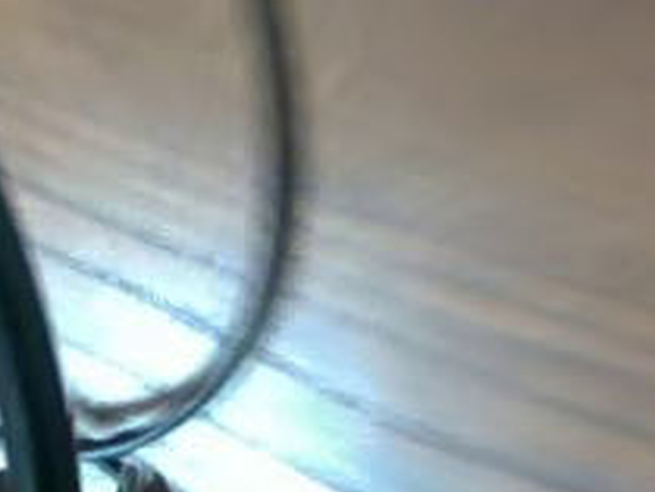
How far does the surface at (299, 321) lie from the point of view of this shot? I'd say 207 mm.
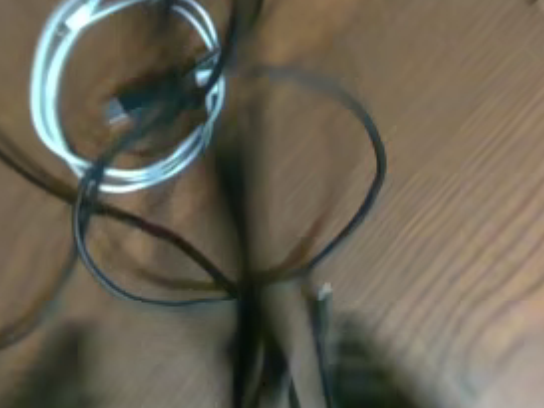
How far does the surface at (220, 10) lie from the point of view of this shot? I'd say 375 mm.
